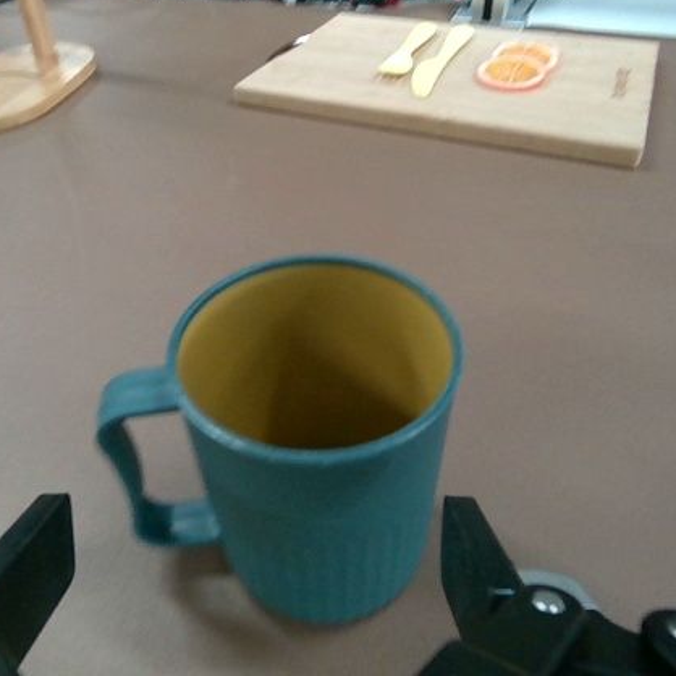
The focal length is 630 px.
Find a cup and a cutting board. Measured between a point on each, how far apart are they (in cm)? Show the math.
Cup: pixel (311, 372), depth ≈ 22.7 cm
Cutting board: pixel (587, 114), depth ≈ 47.5 cm
Offset across the image ≈ 27.3 cm
Depth offset = 47.5 - 22.7 = 24.8 cm
Distance = √(offset across the image² + depth offset²) = √(27.3² + 24.8²) = 36.9 cm
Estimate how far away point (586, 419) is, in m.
0.272
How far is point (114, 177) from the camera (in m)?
0.464
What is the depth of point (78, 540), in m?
0.238
